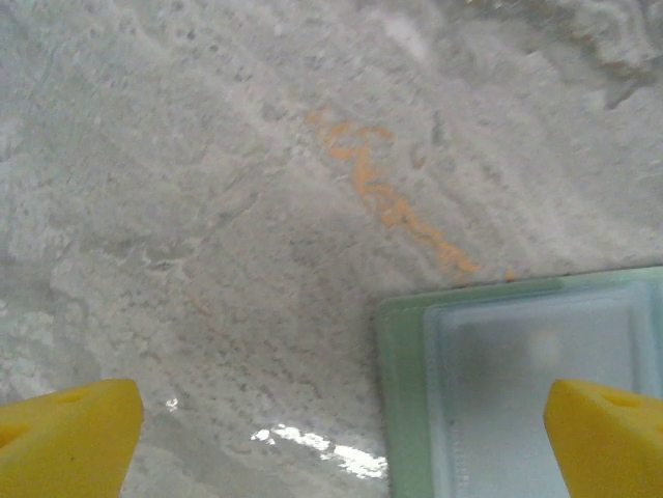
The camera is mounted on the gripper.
Along the viewing direction, how far away is the spot at pixel x=91, y=167?
approximately 127 mm

need distance the spot at pixel x=526, y=196 to the spot at pixel x=87, y=210
approximately 139 mm

Need depth of the spot at pixel x=87, y=210 from the camera.
approximately 127 mm

In this picture, how far from the camera is the spot at pixel x=125, y=372?
approximately 128 mm

Estimate how far from the lens the spot at pixel x=526, y=196 is.
approximately 128 mm

depth of the spot at pixel x=70, y=465
approximately 71 mm

So how far away from us is the spot at pixel x=37, y=135 in this picture?
approximately 127 mm

what depth is the spot at pixel x=484, y=220 at
approximately 128 mm

